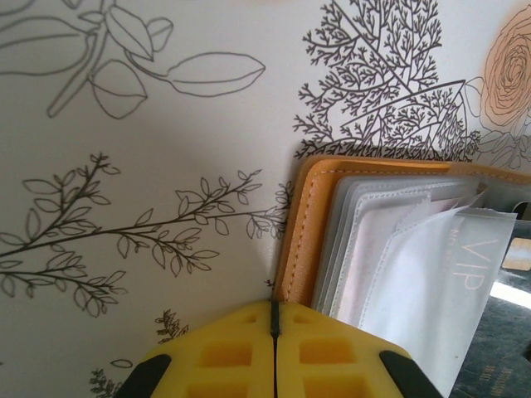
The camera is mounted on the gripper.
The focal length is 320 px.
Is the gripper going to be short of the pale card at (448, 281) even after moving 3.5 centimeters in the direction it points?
No
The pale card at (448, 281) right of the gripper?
Yes
